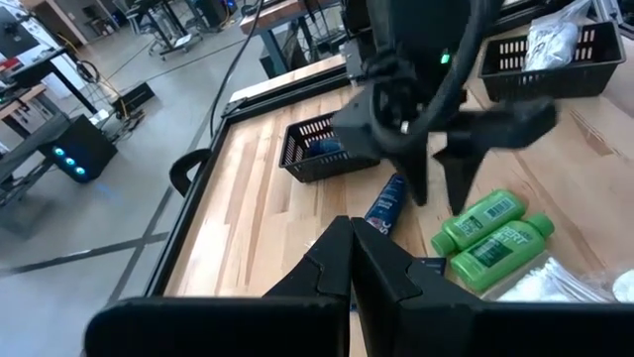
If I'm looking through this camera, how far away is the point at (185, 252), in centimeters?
50.0
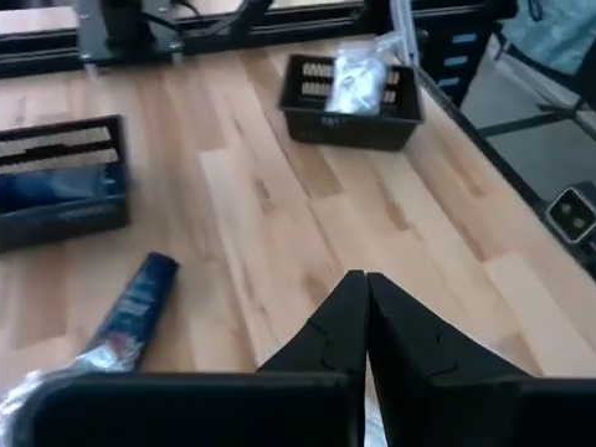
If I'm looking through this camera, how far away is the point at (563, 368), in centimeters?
30.7
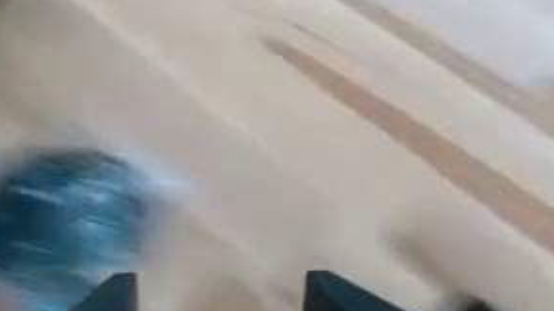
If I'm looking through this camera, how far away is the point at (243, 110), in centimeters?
31.6
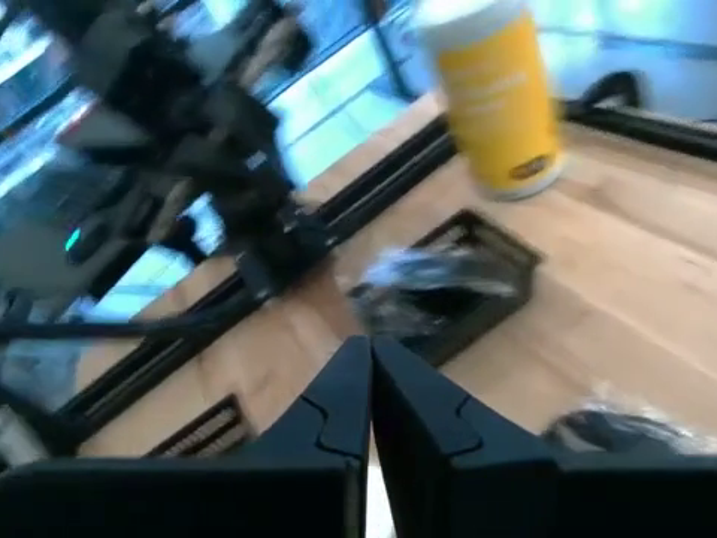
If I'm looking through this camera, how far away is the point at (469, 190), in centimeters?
59.0
